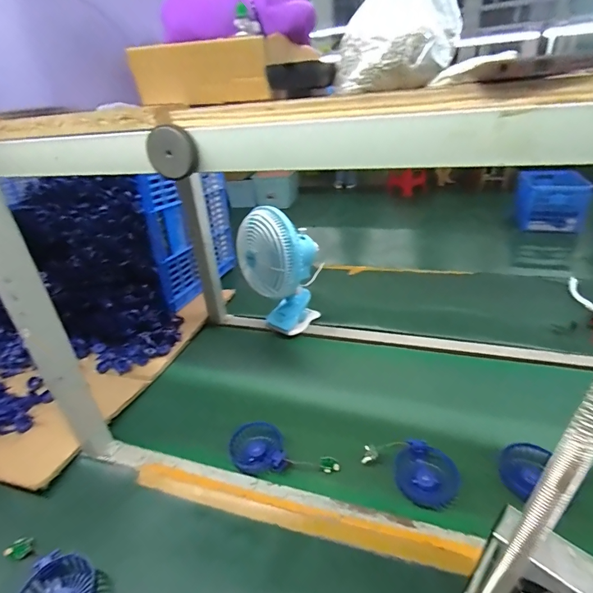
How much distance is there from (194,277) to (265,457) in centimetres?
64.8

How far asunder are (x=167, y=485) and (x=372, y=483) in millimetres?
318

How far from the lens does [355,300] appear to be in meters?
1.094

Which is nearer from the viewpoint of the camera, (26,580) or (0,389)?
(26,580)

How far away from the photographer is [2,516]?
0.535 metres

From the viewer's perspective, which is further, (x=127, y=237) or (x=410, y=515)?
(x=127, y=237)

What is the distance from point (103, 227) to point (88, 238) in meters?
0.056

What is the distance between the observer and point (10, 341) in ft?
2.891

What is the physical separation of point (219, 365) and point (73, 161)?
53.6cm

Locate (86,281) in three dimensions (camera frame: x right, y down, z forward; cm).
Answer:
(-53.9, -3.8, 93.5)

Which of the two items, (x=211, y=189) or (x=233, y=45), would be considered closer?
(x=233, y=45)

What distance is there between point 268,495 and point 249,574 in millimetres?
104

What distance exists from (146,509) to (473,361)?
2.169 ft

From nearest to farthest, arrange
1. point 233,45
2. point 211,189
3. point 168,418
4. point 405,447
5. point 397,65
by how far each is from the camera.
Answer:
point 397,65 → point 233,45 → point 405,447 → point 168,418 → point 211,189

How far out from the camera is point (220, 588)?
1.488ft

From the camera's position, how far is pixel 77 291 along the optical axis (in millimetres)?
918

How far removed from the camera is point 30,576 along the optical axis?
0.451 metres

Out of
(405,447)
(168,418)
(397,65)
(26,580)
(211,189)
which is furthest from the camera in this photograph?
(211,189)

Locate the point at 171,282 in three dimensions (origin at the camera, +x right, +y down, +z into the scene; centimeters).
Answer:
(-34.1, -3.9, 99.5)

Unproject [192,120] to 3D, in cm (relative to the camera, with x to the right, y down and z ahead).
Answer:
(-9.7, -16.4, 33.9)

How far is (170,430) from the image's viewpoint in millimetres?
674

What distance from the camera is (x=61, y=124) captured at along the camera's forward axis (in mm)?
372

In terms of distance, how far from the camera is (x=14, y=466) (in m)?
0.595
